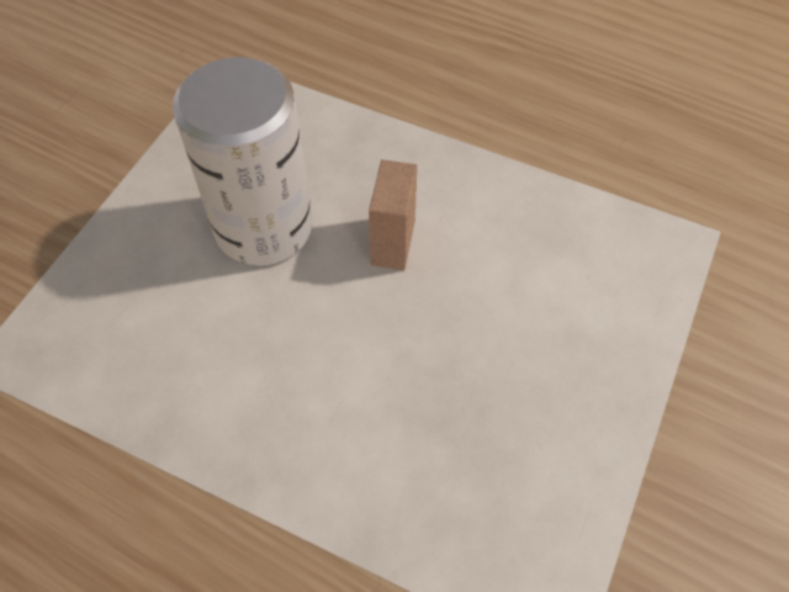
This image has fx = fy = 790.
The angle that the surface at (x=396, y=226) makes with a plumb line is 0°.
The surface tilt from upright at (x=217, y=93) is 90°.
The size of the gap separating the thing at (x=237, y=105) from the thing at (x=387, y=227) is 1.7in.
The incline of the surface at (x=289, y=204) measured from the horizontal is 90°.
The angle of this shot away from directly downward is 31°.
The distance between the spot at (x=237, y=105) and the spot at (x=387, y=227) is 4.5in.
